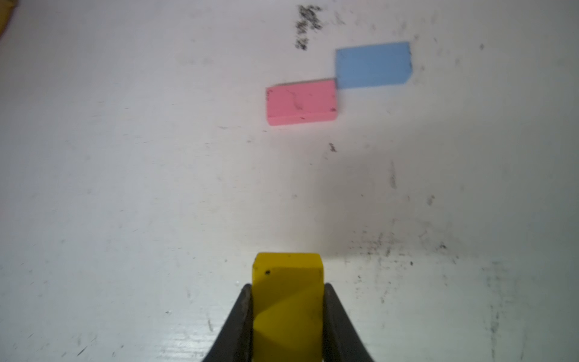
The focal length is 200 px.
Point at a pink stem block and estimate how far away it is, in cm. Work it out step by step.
Position in the image: (302, 102)
Opposite edges: (266, 106), (336, 99)
Apparent span = √((336 − 266)² + (106 − 99)²) = 70 px
Actual span ≈ 5.9 cm
Distance = focal length × actual span / apparent span = 200 × 5.9 / 70 = 16.9 cm
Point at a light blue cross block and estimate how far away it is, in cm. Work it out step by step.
Position in the image: (371, 65)
Opposite edges: (336, 68), (411, 62)
Apparent span = √((411 − 336)² + (68 − 62)²) = 75 px
Actual span ≈ 6.1 cm
Distance = focal length × actual span / apparent span = 200 × 6.1 / 75 = 16.3 cm
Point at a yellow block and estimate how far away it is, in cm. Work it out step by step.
Position in the image: (288, 275)
Opposite edges: (253, 307), (322, 307)
Apparent span = 322 − 253 = 69 px
Actual span ≈ 2.8 cm
Distance = focal length × actual span / apparent span = 200 × 2.8 / 69 = 8.1 cm
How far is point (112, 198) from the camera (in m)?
0.199
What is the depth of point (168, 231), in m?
0.187
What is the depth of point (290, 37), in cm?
20.2
